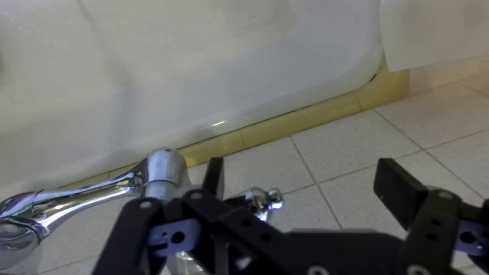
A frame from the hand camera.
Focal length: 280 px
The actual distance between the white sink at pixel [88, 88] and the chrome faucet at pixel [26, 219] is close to 32 centimeters.
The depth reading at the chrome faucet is 19 centimeters.
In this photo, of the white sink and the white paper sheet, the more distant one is the white sink.
